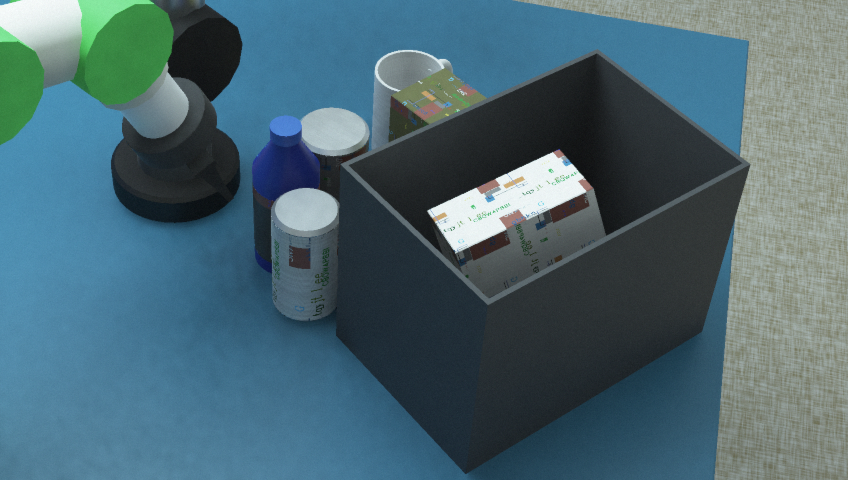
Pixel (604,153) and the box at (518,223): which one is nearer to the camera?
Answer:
box at (518,223)
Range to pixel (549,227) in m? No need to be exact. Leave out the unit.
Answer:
1.2
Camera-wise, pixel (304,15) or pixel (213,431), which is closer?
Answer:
pixel (213,431)
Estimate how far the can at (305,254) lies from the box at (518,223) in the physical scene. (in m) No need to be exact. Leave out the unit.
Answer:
0.2
